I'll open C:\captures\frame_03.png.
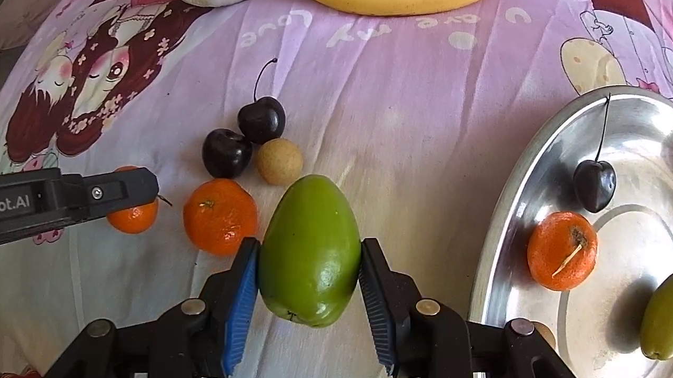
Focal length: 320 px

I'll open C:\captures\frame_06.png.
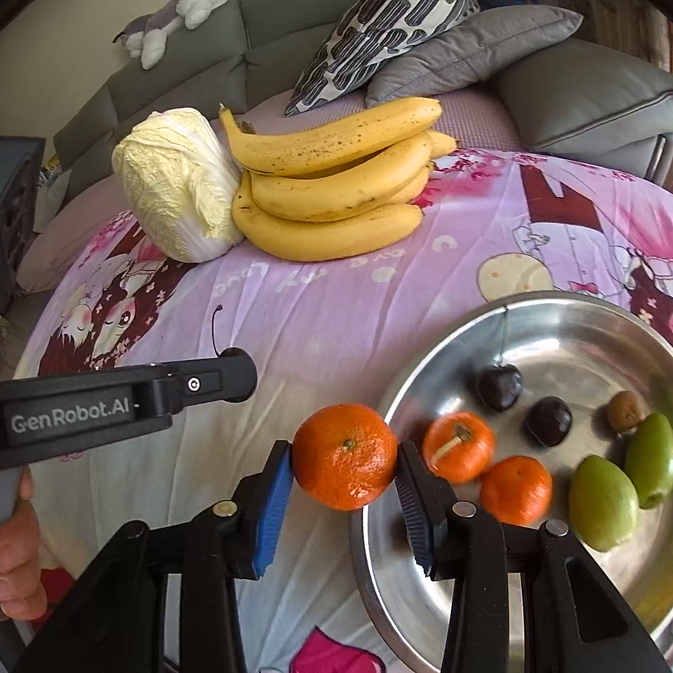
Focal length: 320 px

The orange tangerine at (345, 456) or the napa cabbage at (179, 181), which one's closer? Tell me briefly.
The orange tangerine, it seems.

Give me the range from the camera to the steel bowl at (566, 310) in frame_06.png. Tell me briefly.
Approximately 15.8cm.

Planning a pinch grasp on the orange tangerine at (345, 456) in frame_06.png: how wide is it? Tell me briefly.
Around 3.9cm, I'd say.

